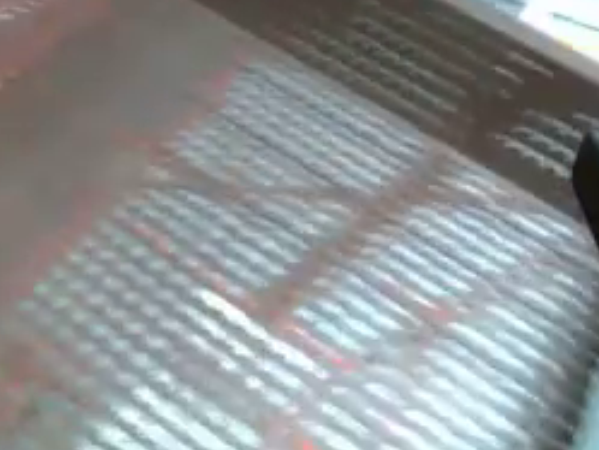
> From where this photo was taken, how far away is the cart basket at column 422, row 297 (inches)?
15.4
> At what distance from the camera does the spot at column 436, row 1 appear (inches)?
16.3
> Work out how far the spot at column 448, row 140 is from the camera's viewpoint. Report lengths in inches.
17.7
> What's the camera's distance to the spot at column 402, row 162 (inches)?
17.2
